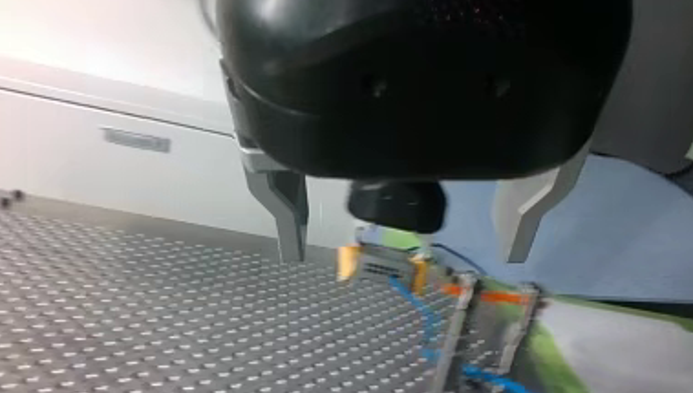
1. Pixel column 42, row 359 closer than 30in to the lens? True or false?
True
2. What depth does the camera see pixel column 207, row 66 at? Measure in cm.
Pixel column 207, row 66 sits about 117.0cm away.
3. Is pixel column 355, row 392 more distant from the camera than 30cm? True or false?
True
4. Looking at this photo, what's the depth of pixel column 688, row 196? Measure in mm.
Looks like 1026mm.
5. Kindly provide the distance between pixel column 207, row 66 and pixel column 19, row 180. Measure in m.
Looks like 0.415m.
